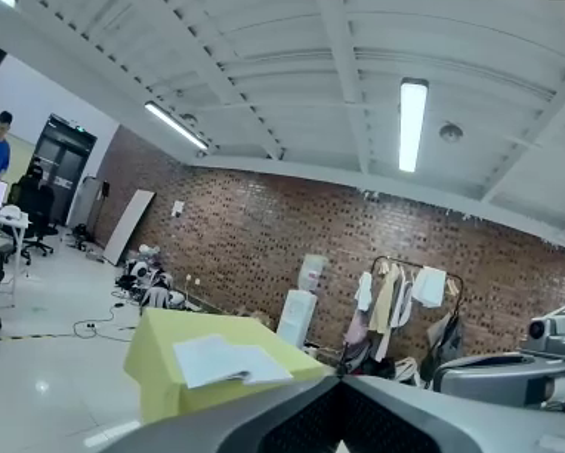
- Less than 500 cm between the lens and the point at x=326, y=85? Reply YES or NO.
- YES.
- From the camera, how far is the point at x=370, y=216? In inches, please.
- 113.3 in.
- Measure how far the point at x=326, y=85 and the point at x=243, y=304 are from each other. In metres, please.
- 3.010 m.
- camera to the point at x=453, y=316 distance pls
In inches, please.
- 69.6 in.
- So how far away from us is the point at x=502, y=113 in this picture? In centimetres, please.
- 131.9 cm.
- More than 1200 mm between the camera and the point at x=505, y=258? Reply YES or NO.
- YES.
